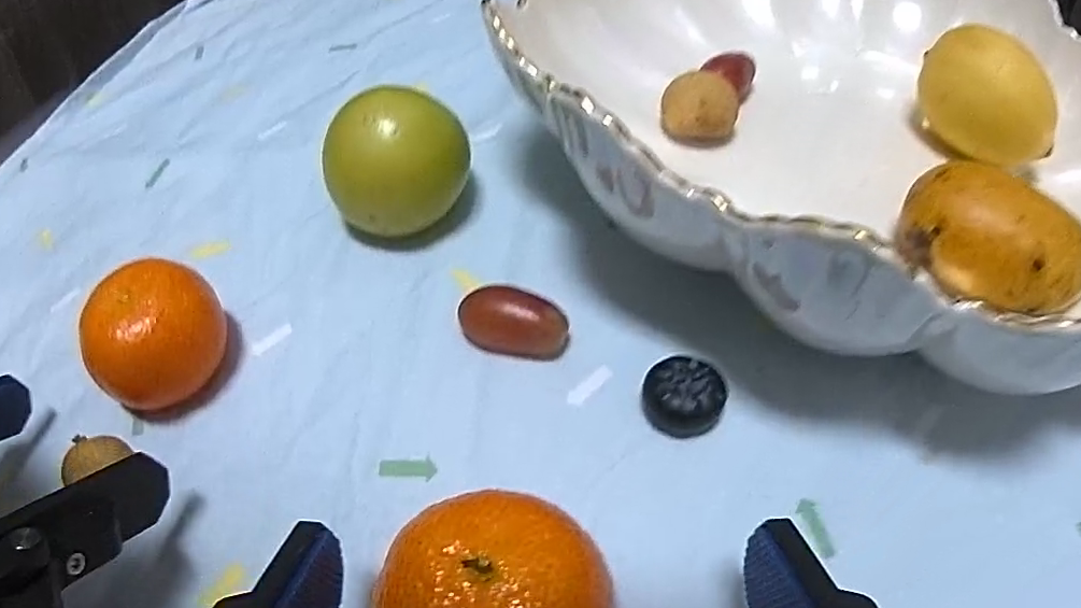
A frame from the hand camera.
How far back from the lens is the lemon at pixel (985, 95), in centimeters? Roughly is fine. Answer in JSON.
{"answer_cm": 19}
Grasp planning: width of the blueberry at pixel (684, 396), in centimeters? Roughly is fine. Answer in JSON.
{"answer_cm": 2}
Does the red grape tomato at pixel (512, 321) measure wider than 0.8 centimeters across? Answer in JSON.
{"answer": true}
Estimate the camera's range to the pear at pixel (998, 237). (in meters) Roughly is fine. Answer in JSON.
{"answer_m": 0.16}
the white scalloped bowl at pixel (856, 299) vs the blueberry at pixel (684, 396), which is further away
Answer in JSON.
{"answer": "blueberry"}
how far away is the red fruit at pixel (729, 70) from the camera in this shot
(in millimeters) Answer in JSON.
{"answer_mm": 235}
